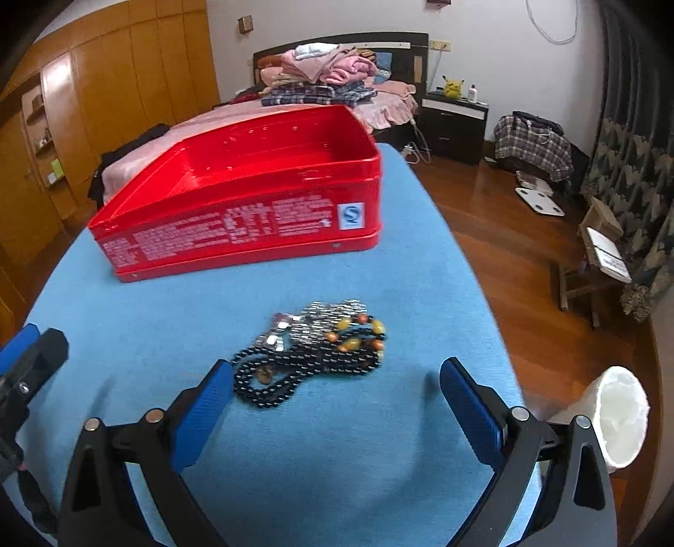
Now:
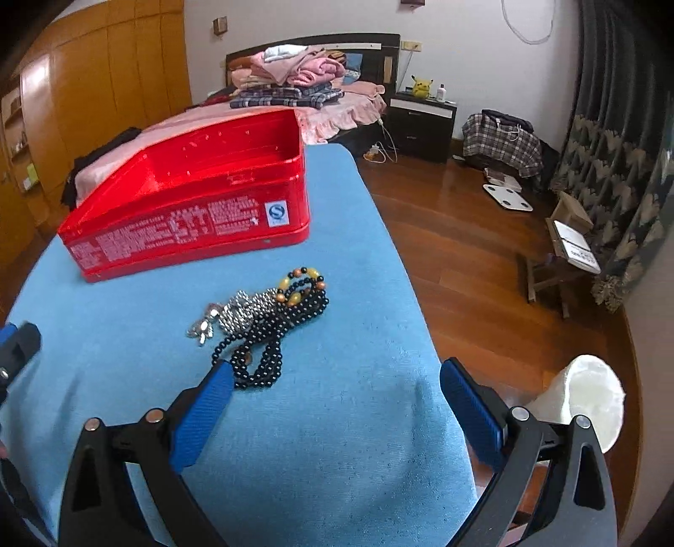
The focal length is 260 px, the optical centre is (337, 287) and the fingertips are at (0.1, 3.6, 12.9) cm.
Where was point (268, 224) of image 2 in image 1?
[339, 226]
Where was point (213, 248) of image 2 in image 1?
[274, 250]
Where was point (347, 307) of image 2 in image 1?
[428, 322]
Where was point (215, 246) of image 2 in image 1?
[277, 248]
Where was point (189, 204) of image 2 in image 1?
[250, 200]
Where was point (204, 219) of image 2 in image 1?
[267, 218]
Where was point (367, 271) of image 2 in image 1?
[444, 283]
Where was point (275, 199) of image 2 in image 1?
[351, 200]
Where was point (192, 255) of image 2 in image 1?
[249, 257]
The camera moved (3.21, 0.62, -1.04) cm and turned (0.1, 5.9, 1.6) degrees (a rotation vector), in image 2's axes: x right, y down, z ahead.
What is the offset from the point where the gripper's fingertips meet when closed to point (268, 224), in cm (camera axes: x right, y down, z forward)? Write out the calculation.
Match in image 1: (339, 226)
Lens distortion: too large to triangulate
Estimated depth ≈ 17.4 cm
Right of the camera ≈ -4.8 cm
Down from the camera ≈ -4.4 cm
From the fingertips = (right, down, depth) - fingertips = (-4.8, -4.4, 17.4) - (0.1, 3.6, 12.9) = (-4.9, -8.0, 4.5) cm
Would closing now pinch that exact spot? no
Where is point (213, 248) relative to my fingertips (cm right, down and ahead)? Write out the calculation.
Match in image 1: (274, 250)
Lens distortion: too large to triangulate
Estimated depth ≈ 17.8 cm
Right of the camera ≈ -9.3 cm
Down from the camera ≈ -2.9 cm
From the fingertips = (right, down, depth) - fingertips = (-9.3, -2.9, 17.8) - (0.1, 3.6, 12.9) = (-9.4, -6.5, 4.9) cm
Would closing now pinch that exact spot? no
